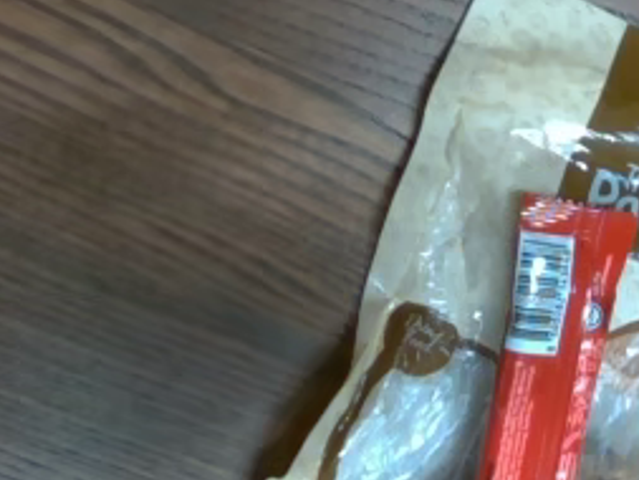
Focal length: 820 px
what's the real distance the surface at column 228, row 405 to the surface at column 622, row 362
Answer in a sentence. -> The surface at column 228, row 405 and the surface at column 622, row 362 are 12.0 cm apart.
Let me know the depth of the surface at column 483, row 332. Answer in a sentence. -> Along the camera's viewing axis, the surface at column 483, row 332 is 23.2 cm out.
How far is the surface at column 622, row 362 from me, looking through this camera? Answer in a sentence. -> From where the picture was taken, the surface at column 622, row 362 is about 22.7 cm away.
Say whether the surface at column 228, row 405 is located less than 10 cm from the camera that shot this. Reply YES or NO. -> NO
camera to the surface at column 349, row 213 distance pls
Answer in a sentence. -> The distance from the camera to the surface at column 349, row 213 is 24.6 cm.
